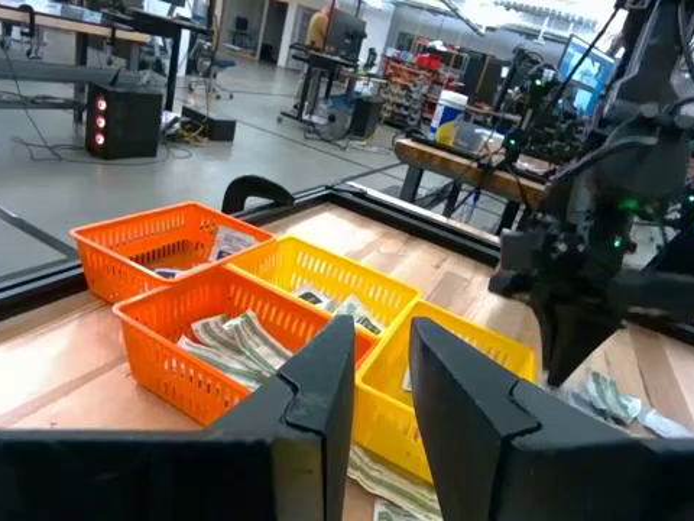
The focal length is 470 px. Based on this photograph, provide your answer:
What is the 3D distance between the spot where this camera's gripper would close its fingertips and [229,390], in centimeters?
20.2

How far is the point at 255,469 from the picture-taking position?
34mm

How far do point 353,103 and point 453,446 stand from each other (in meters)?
4.012

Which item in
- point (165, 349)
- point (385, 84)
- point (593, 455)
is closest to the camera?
point (593, 455)

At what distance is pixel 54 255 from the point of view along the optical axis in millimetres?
1741

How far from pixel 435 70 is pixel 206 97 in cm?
184.6

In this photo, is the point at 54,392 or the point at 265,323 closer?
the point at 54,392

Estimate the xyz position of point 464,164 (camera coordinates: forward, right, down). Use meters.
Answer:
(1.189, 0.298, -0.243)

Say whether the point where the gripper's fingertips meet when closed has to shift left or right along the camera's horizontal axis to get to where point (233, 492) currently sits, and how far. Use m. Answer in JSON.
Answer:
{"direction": "left", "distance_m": 0.017}

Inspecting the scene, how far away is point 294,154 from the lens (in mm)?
3547

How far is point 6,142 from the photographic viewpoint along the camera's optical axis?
2.665 metres

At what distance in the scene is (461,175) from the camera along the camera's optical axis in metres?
1.198

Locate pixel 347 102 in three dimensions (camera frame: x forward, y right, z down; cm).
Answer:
(388.8, 0.4, -131.3)

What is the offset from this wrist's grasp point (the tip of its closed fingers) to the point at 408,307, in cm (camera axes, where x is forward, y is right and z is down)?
(30.0, 4.4, 2.1)

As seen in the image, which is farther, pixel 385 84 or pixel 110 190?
pixel 385 84

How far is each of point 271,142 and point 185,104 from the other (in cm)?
69.1

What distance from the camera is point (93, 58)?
2.949 m

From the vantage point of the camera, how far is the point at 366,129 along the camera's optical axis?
3.932 metres

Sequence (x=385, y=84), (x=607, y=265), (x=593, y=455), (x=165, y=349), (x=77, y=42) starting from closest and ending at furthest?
1. (x=593, y=455)
2. (x=165, y=349)
3. (x=607, y=265)
4. (x=77, y=42)
5. (x=385, y=84)

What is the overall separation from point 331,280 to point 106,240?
21.6 cm

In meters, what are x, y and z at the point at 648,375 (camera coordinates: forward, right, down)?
(0.506, 0.327, 0.125)

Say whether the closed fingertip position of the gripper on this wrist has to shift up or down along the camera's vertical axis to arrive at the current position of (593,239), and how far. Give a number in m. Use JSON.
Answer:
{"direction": "up", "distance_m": 0.036}

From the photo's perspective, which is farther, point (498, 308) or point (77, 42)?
point (77, 42)

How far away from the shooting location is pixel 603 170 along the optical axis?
0.354 m

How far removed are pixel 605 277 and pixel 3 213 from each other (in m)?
2.286

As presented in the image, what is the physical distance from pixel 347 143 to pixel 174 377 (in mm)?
3894

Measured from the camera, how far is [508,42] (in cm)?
371.3
